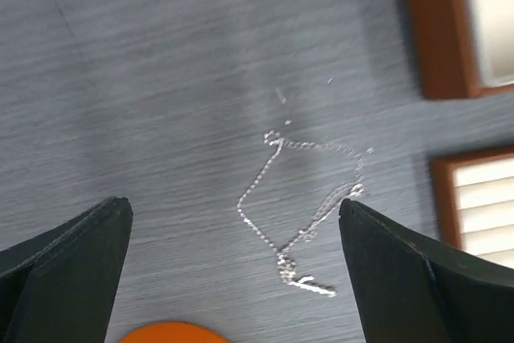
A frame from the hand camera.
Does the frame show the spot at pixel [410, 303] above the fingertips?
No.

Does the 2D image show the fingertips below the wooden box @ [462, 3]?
Yes.

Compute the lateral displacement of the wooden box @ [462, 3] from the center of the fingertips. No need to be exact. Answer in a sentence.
For the fingers to line up with the wooden box @ [462, 3], the hand should shift 11cm to the right.

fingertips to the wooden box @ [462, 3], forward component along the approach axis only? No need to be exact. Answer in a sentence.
Ignoring sideways offset, the wooden box @ [462, 3] is ahead of the fingertips along the gripper's pointing direction by 9cm.

